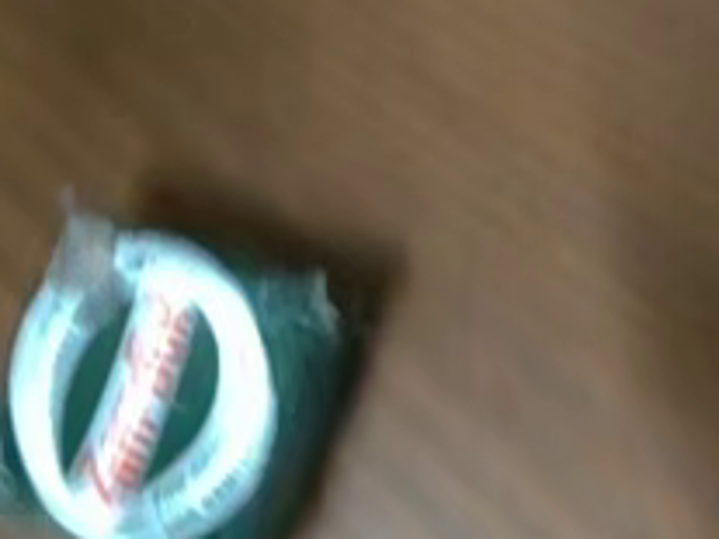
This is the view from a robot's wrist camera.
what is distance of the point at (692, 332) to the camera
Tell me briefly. That's 8.4 in.
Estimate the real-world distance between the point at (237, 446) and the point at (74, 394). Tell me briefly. Roughly 1.4 in.
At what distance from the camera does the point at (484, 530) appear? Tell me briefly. Maybe 8.5 in.
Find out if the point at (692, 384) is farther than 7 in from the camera yep
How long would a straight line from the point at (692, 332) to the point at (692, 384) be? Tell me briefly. My estimate is 0.4 in.
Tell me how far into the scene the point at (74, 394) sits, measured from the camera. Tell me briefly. I'd estimate 8.6 in.
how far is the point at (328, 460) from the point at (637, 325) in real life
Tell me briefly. I'd say 2.6 in.
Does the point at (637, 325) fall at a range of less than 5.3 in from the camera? nope
